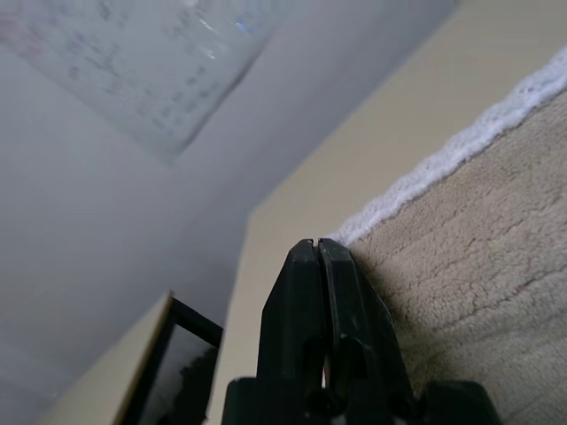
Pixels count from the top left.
measured depth of pixel (200, 197) = 128 cm
distance camera to pixel (72, 118) = 115 cm
camera depth of pixel (229, 62) = 105 cm
line length pixel (72, 118) to pixel (299, 58) = 77 cm
